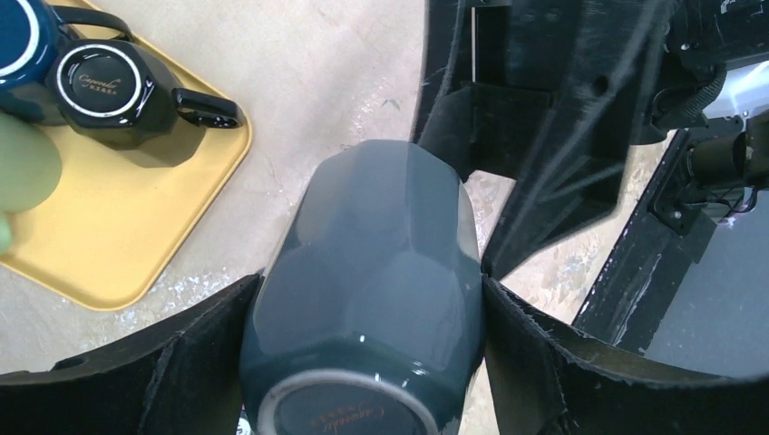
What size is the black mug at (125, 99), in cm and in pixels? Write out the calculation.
True size ≈ 11.8 cm
Endpoints: (58, 59), (199, 143)
Apparent size = sqrt((199 - 58)^2 + (143 - 59)^2) = 164 px
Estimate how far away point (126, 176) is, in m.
0.349
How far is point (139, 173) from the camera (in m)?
0.351
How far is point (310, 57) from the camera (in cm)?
39.7
